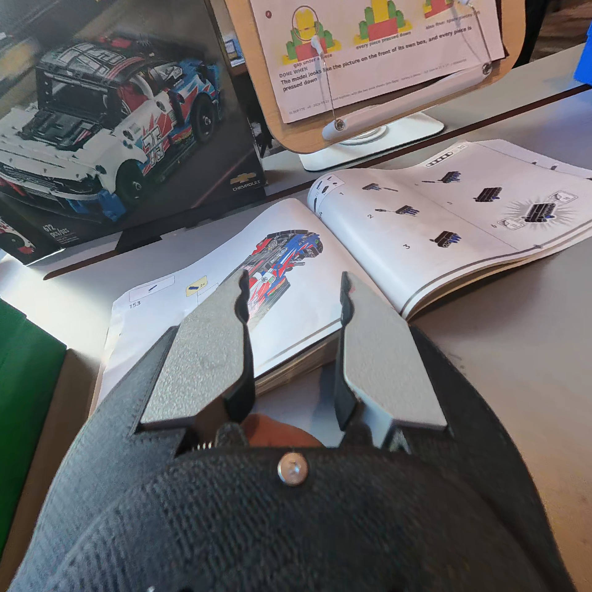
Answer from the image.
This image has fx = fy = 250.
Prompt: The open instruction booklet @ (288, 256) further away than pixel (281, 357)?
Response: yes

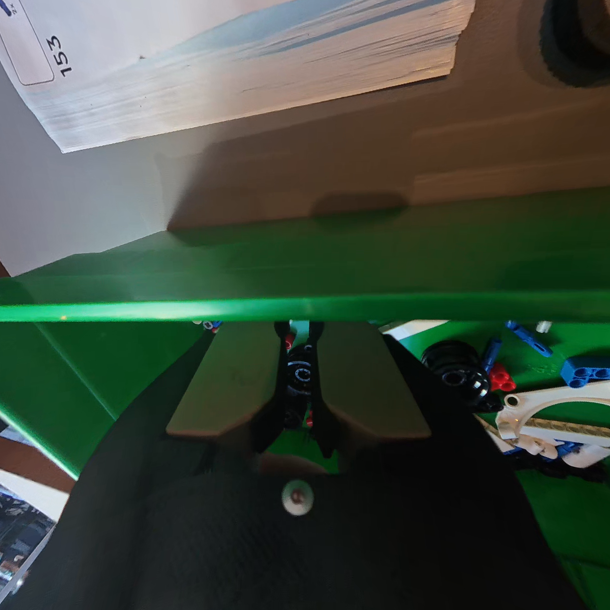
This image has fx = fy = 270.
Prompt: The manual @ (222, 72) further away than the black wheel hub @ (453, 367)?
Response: no

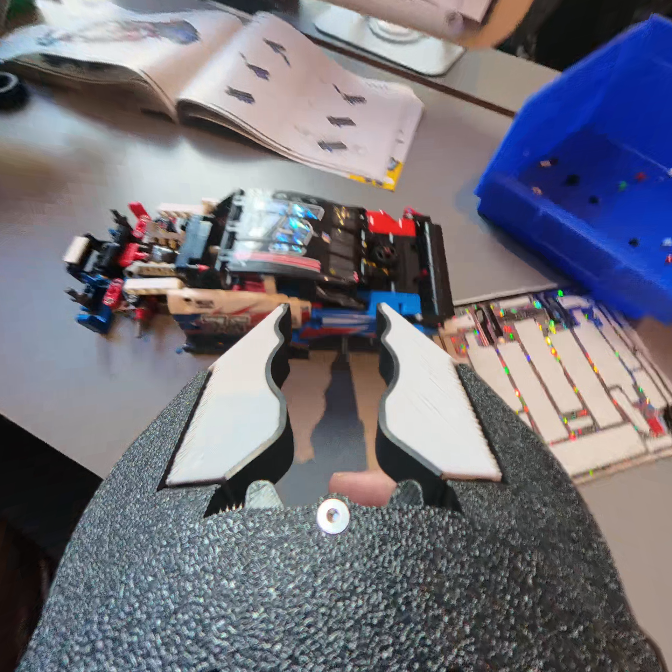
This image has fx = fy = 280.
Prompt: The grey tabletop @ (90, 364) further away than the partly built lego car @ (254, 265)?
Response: yes

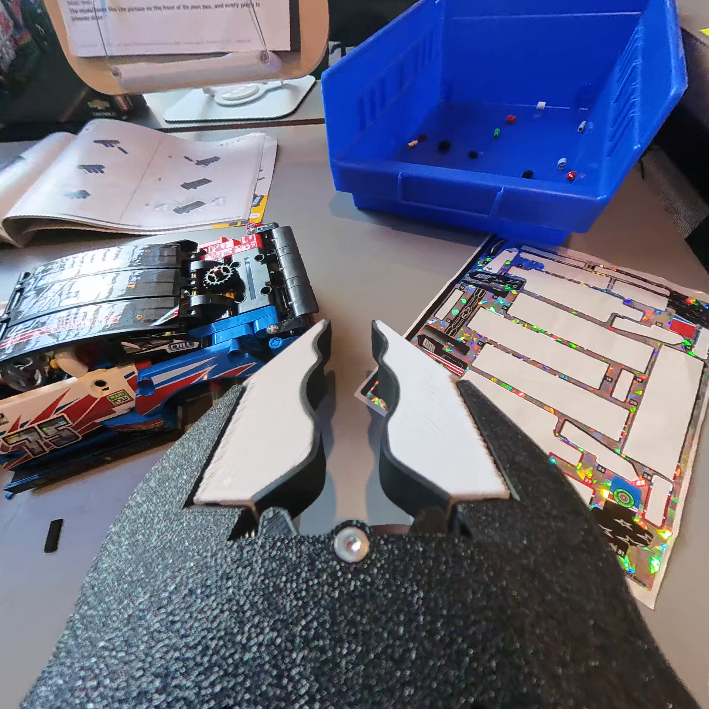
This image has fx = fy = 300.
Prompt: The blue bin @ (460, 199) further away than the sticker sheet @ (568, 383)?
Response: yes

